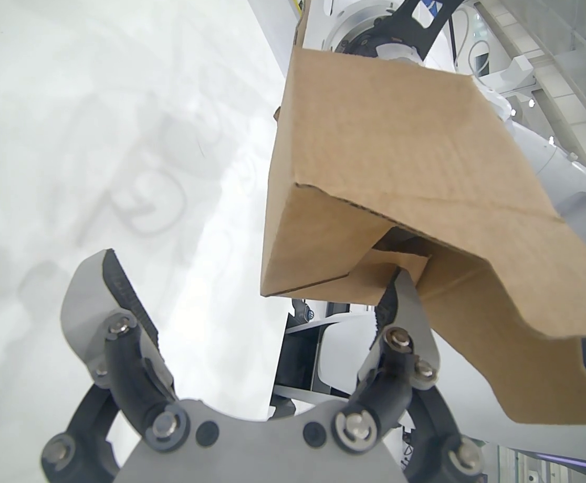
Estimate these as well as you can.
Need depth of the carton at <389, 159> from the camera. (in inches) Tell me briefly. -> Estimated at 2.8 inches.
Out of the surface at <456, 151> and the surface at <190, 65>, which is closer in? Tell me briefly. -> The surface at <456, 151> is in front.
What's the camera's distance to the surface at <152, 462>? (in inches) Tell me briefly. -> The depth is 1.8 inches.
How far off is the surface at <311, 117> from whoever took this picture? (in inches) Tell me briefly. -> I'd say 3.0 inches.
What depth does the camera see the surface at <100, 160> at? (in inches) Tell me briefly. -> The depth is 7.9 inches.
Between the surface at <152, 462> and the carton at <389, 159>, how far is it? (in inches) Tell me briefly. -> Around 3.6 inches.
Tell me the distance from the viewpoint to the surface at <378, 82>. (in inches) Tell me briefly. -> Maybe 3.7 inches.
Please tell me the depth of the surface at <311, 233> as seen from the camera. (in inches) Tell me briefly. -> I'd say 3.1 inches.
